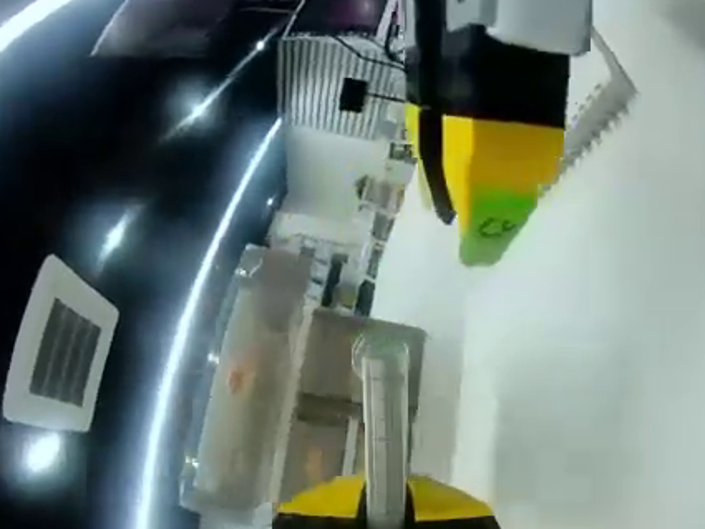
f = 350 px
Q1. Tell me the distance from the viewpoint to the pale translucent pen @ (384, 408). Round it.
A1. 8 centimeters

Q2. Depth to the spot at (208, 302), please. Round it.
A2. 459 centimeters

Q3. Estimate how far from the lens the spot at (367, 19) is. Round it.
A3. 66 centimeters

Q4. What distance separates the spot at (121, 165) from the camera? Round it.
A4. 236 centimeters

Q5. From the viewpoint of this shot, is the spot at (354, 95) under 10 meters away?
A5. yes

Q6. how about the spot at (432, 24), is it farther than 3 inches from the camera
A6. yes

